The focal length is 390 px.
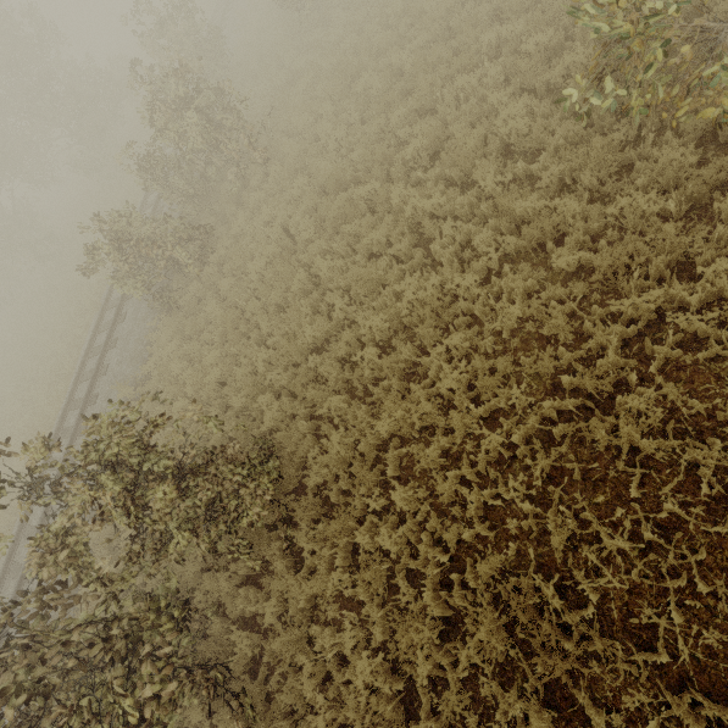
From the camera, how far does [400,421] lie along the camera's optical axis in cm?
635

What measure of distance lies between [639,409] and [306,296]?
7.06 metres

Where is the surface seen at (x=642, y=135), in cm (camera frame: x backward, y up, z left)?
(-575, 344, -419)

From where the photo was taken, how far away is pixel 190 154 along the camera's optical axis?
43.9 feet

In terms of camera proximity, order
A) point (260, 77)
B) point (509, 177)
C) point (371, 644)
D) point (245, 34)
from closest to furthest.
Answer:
point (371, 644)
point (509, 177)
point (260, 77)
point (245, 34)

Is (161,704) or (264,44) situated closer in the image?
(161,704)

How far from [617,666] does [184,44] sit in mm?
23829

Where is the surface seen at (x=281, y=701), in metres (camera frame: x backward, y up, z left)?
(-6.14, -5.20, 1.27)

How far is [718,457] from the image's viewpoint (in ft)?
13.9

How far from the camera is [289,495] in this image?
25.6 feet

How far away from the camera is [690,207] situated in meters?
5.38

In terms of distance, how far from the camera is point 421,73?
9562mm

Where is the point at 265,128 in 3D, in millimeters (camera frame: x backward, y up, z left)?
(-13799, 8391, 3517)

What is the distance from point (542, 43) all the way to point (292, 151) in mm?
7089

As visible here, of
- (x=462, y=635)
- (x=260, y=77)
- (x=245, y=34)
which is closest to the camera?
(x=462, y=635)

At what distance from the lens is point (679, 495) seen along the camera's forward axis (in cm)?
425

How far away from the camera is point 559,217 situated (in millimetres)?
5882

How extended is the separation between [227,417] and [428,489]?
218 inches

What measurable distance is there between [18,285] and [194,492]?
1301 inches

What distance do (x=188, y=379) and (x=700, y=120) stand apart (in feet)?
37.3

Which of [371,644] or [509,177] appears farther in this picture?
[509,177]

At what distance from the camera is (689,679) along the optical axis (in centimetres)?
392
